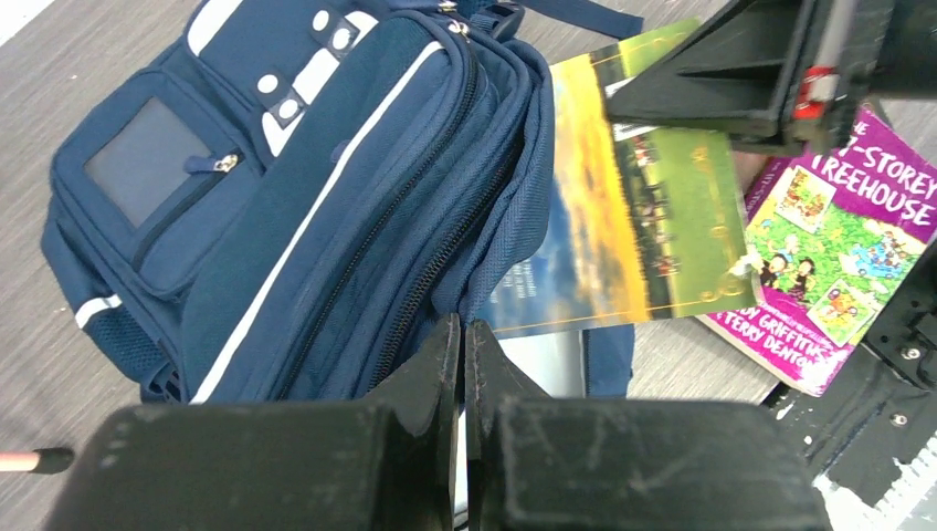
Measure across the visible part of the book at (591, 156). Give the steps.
True span ≈ 14.1 cm
Endpoints: (574, 58), (621, 323)
Span in the image = √((621 - 574)² + (323 - 58)²) = 269 px
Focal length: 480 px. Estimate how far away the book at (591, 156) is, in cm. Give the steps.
Distance from the camera = focal length · true span / span in the image = 480 · 14.1 / 269 = 25.2 cm
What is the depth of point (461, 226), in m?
0.165
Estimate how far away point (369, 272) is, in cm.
17.9
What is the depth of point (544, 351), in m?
0.316
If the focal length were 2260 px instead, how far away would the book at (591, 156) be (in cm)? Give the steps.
Distance from the camera = focal length · true span / span in the image = 2260 · 14.1 / 269 = 118.5 cm
